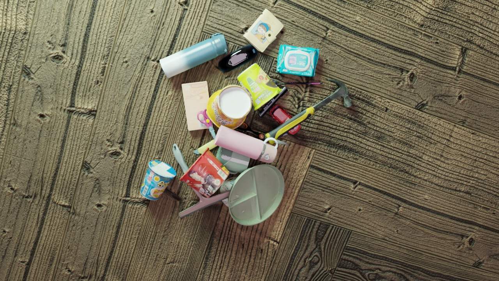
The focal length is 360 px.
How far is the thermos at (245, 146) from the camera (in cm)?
113.9
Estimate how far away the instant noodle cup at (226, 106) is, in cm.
113.8
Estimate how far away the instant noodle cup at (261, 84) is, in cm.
115.7
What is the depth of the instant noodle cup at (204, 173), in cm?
113.4
